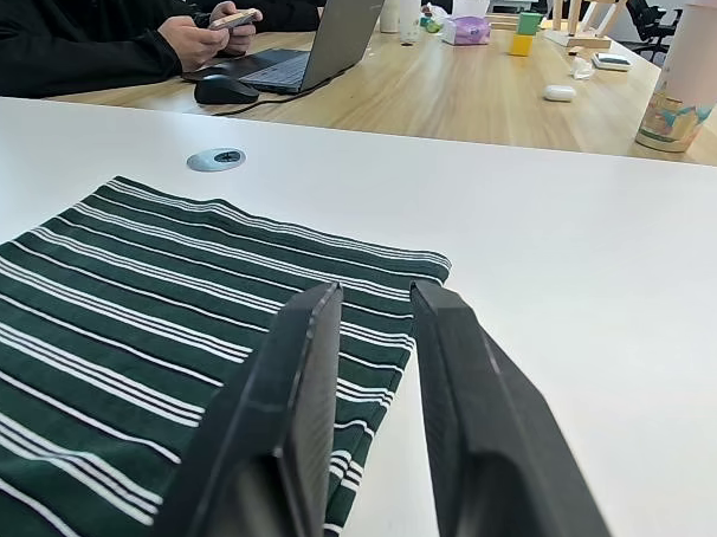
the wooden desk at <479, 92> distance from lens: 651 millimetres
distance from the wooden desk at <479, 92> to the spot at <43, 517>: 740 millimetres
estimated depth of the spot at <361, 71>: 755 millimetres
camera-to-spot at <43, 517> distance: 134 millimetres
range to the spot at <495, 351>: 65 millimetres
